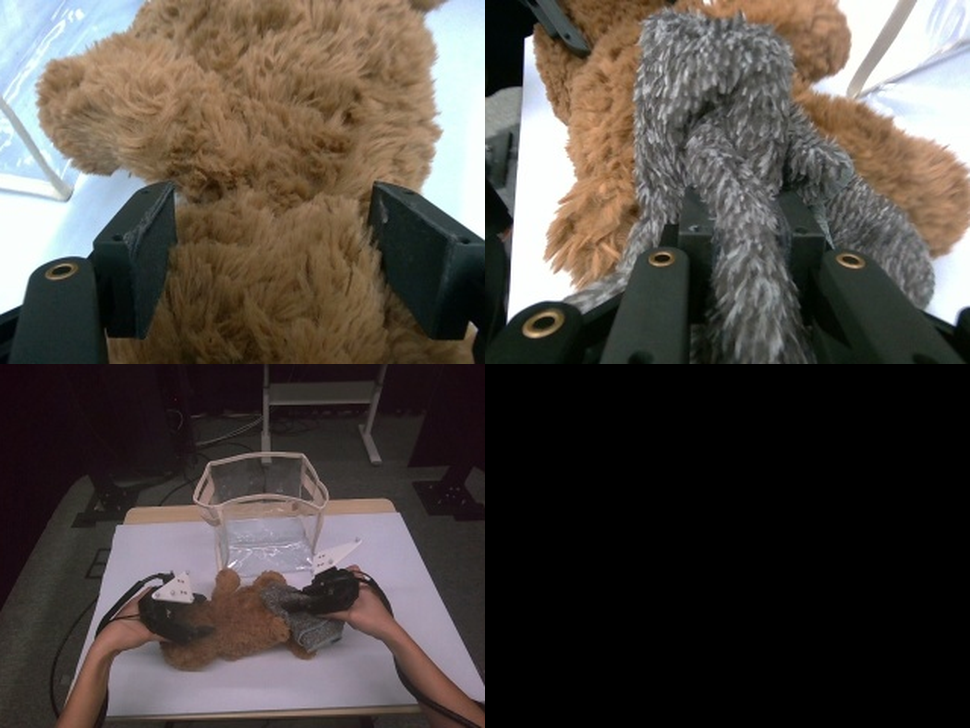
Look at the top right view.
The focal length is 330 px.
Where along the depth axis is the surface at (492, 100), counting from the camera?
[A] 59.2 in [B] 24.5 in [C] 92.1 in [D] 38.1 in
A
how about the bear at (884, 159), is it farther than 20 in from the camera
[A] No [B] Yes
A
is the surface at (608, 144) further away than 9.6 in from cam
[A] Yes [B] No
B
